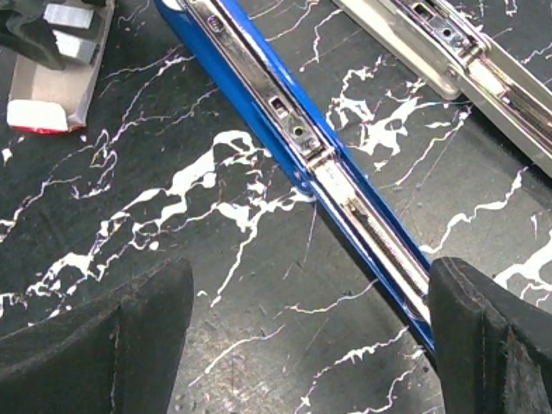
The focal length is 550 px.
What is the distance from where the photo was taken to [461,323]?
11.6 cm

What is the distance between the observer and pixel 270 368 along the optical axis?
26.9cm

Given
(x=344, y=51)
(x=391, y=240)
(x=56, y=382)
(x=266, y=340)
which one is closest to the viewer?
(x=56, y=382)

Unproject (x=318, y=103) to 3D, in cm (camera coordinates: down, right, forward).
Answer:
(-5.5, 2.3, 29.1)

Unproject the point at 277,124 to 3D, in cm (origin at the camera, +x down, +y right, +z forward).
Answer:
(-3.9, 0.1, 26.2)

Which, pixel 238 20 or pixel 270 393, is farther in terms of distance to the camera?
pixel 238 20

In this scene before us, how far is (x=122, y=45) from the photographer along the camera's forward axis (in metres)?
0.317

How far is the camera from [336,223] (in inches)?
10.14

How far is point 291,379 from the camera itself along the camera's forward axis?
0.266 metres

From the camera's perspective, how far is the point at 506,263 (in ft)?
0.850

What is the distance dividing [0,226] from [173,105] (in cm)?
11.0

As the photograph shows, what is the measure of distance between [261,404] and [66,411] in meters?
0.196

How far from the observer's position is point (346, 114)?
287 mm

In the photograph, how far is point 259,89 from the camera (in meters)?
0.270

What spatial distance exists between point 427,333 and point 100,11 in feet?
0.789

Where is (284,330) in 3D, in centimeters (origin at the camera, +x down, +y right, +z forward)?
(6.0, 0.5, 27.1)

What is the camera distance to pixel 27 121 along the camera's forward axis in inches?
11.75

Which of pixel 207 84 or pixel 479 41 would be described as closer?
pixel 479 41

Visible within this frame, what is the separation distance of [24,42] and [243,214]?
0.123 metres

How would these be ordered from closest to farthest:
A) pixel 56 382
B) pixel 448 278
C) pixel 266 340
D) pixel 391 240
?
pixel 56 382, pixel 448 278, pixel 391 240, pixel 266 340

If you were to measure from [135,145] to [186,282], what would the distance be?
0.552 ft

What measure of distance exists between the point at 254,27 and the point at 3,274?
184 millimetres
